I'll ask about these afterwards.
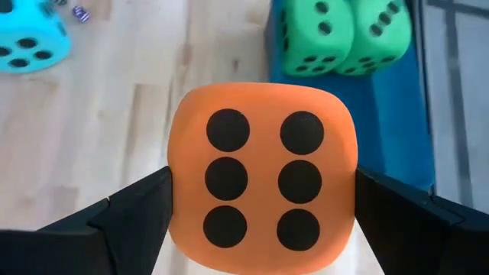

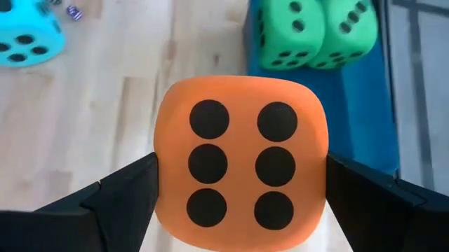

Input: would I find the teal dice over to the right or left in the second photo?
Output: right
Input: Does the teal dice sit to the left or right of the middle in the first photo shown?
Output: right
